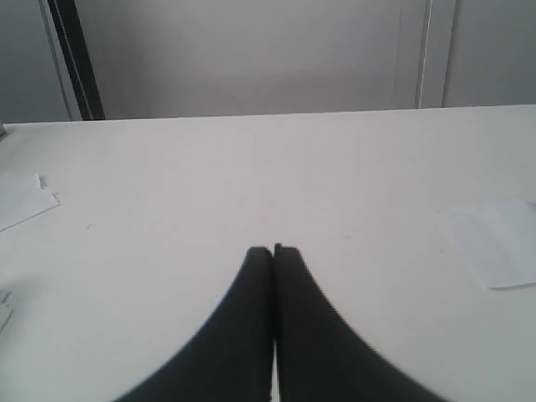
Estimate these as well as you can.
> Looking at this frame, should the TCP go left to align with the white paper at (512,243)? Write 1 for yes and 0 for no.
0
> From the fingertips, how far forward (along the gripper axis) is the white paper at (512,243) in millimeters?
280 mm.
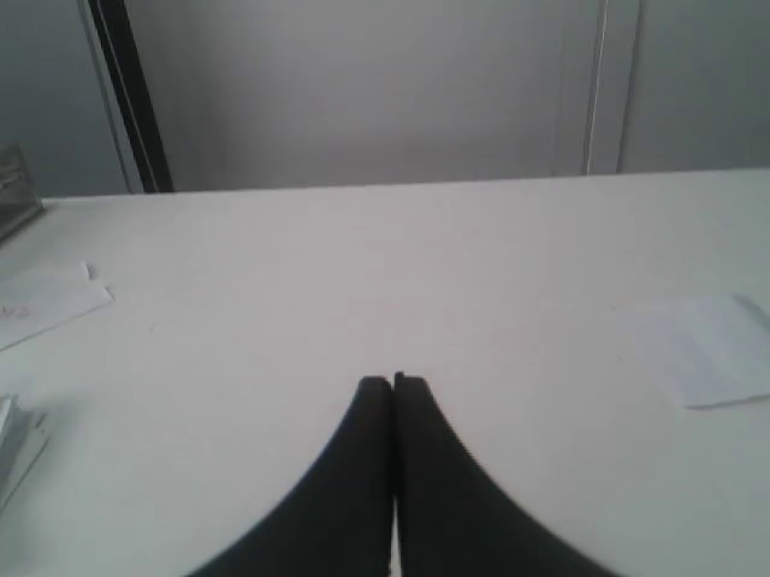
> Looking at this frame, should the TCP go left to align with the white paper at (704,345)? Write 1 for yes and 0 for no.
0
> From the fingertips, how far forward (along the gripper axis) is the white paper at (704,345) in millimeters?
278 mm.
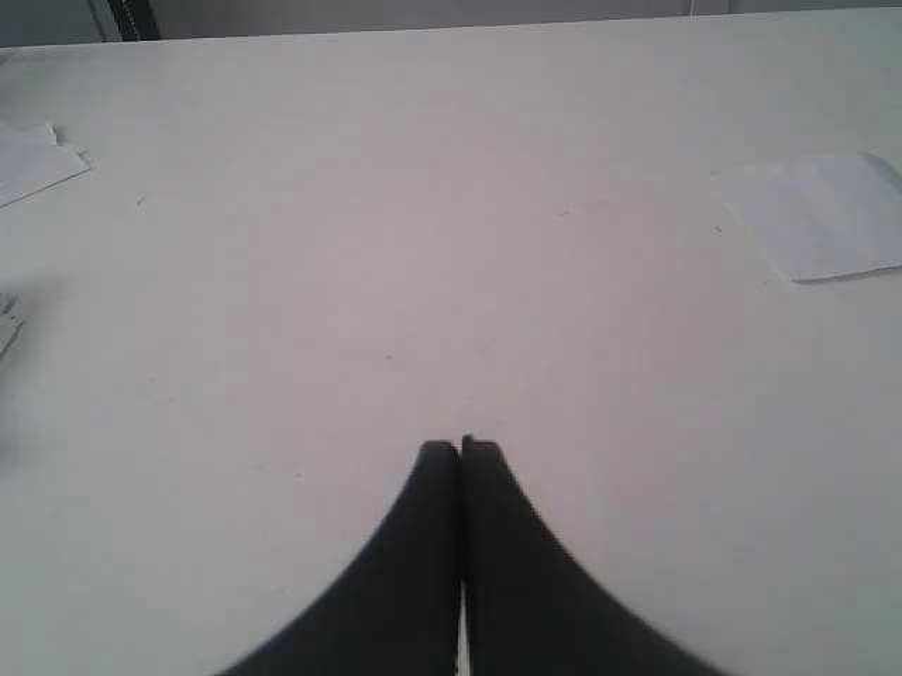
> Looking at this frame, should the TCP go left to align with the white paper at (822,214)? Write 1 for yes and 0 for no.
0
> From the fingertips, how far forward (along the gripper axis) is the white paper at (822,214) in millimeters?
297 mm.
